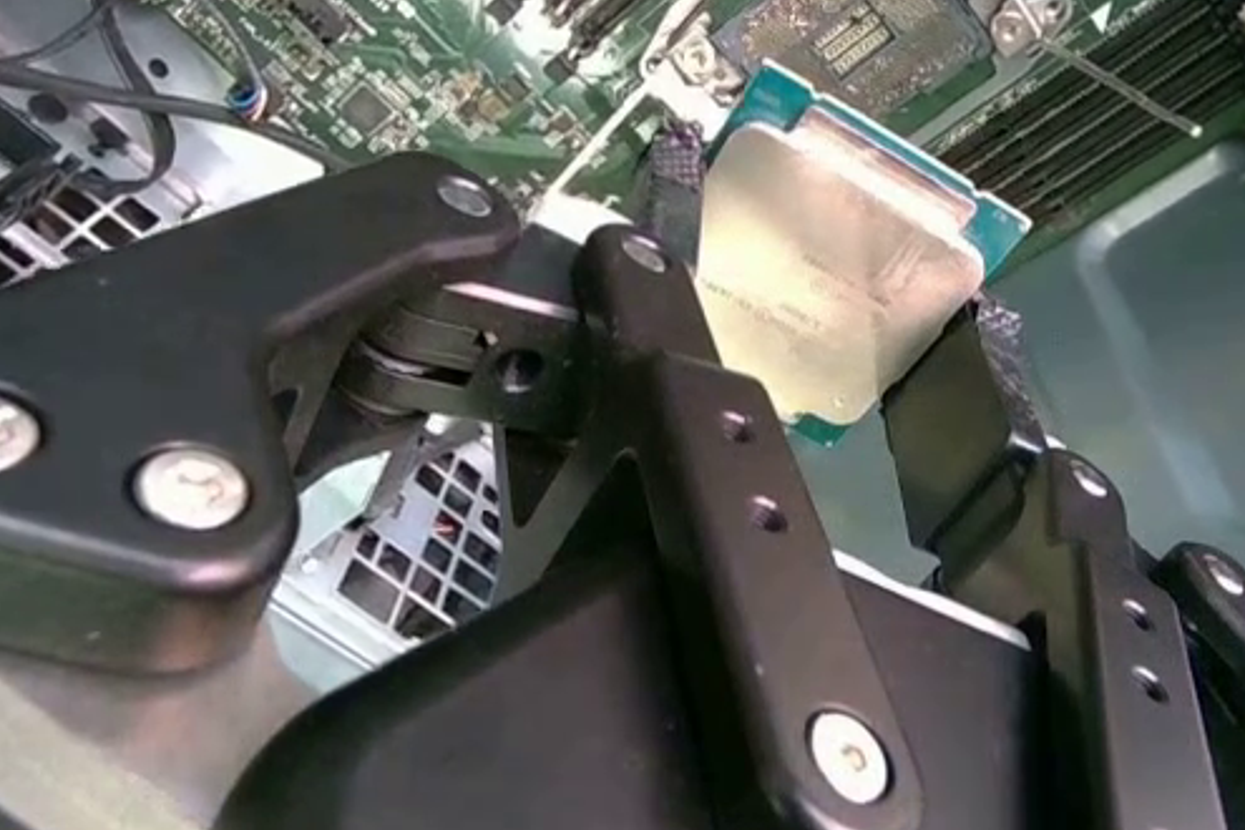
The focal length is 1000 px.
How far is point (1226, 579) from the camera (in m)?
0.11
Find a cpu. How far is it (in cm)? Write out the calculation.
Pixel: (826, 270)
Edges: (703, 192), (934, 336)
Size in pixels = sqrt((934 - 703)**2 + (336 - 192)**2) = 272 px
Actual size ~ 4.1 cm
Distance = focal length * actual size / size in pixels = 1000 * 4.1 / 272 = 15.1 cm
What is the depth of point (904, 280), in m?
0.15
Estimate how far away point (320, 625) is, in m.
0.30
